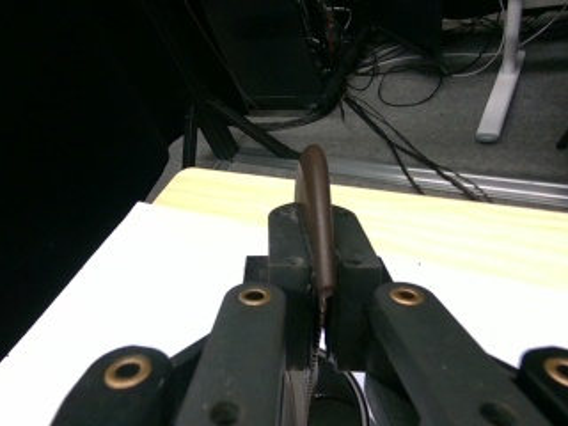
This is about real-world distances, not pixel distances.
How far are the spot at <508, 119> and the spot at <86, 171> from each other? I'd say 1.42 m.
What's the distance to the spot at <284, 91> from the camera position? About 1.63 m.
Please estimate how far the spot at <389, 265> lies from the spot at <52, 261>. 1.17 m
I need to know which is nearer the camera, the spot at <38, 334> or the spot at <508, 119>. Pretty sure it's the spot at <38, 334>.
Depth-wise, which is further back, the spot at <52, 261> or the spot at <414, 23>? The spot at <414, 23> is the farther one.
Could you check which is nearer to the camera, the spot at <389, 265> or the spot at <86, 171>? The spot at <389, 265>, I think.
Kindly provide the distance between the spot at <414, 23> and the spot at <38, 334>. I get 1.65 m.
